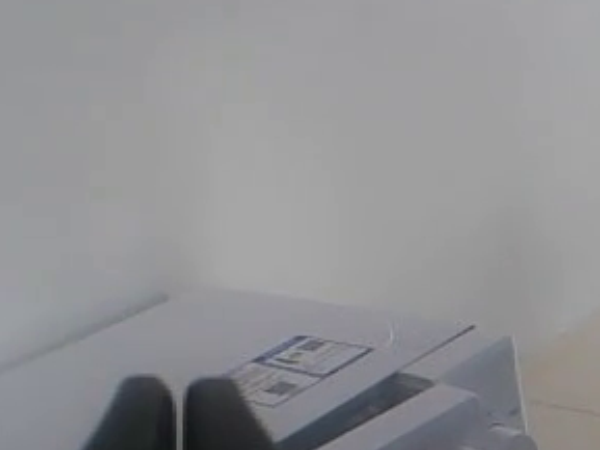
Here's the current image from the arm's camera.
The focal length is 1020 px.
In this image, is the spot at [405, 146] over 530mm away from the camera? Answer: Yep
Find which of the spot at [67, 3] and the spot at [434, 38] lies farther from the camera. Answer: Between the spot at [434, 38] and the spot at [67, 3], the one that lies farther from the camera is the spot at [434, 38].
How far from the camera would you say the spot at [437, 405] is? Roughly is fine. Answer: The spot at [437, 405] sits 555mm from the camera.
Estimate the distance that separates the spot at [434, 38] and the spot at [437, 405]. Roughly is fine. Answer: Taking depth into account, the spot at [434, 38] and the spot at [437, 405] are 556mm apart.
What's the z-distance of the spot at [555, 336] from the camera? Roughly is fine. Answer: The spot at [555, 336] sits 1241mm from the camera.
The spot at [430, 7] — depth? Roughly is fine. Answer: Relative to the camera, the spot at [430, 7] sits at a depth of 1022mm.
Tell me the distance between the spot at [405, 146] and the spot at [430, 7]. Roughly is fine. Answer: Measured point to point, the spot at [405, 146] and the spot at [430, 7] are 138mm apart.
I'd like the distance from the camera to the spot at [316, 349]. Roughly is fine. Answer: From the lens, the spot at [316, 349] is about 650mm away.
